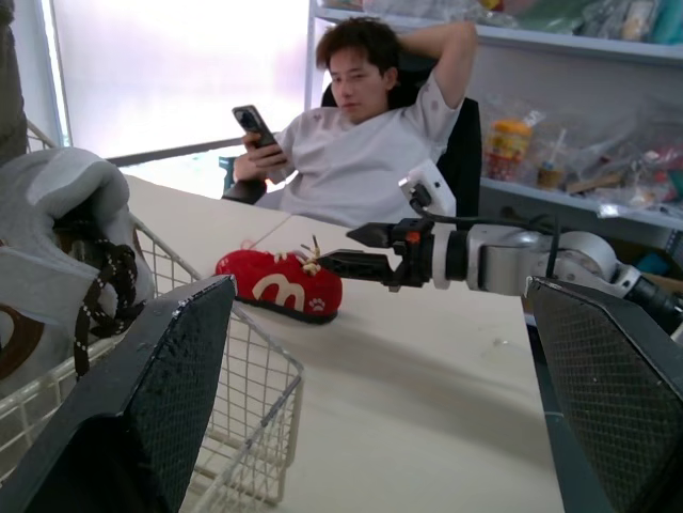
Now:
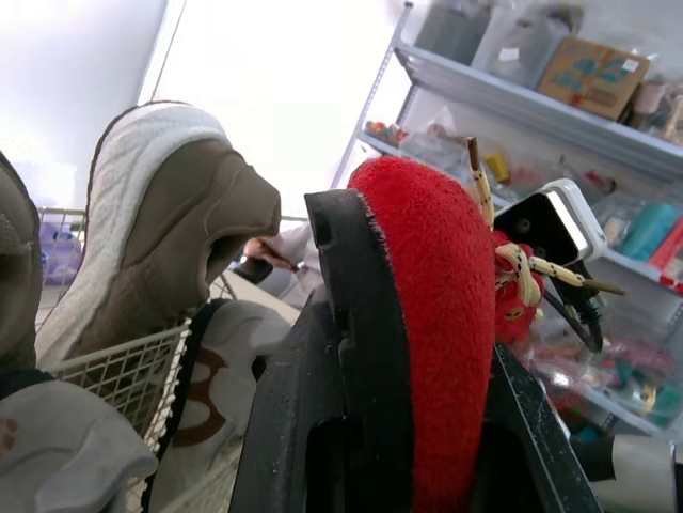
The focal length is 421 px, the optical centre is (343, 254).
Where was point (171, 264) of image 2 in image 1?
out of view
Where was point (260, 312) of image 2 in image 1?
[52, 153]
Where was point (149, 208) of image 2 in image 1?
out of view
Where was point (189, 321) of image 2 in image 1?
out of view
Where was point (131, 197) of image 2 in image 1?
out of view
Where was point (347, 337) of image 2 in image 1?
on the gripper
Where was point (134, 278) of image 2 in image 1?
out of view
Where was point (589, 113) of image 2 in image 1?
out of view
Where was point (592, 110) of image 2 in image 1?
out of view
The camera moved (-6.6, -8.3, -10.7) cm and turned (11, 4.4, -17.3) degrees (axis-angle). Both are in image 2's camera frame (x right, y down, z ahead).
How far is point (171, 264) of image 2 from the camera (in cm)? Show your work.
Match in image 1: out of view, so can't triangulate
Estimated depth ≈ 24.8 cm
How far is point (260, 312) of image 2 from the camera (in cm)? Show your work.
Match in image 1: (52, 153)
Lens distortion: small
Without the rotation = (52, 153) rotated by (-11, -4.4, 17.3) degrees = (50, 145)
Disparity in x = 50 - 260 = -210 px
Pixels from centre = 50 - 343 = -293 px
Depth = (focal length × move right - pixels from centre × move ahead) / disparity = (421 × (-6.6) - (-293) × (-10.7)) / (-210) = (-2778.6 - 3135.1) / (-210) = -5913.7 / (-210) = 28.2 cm
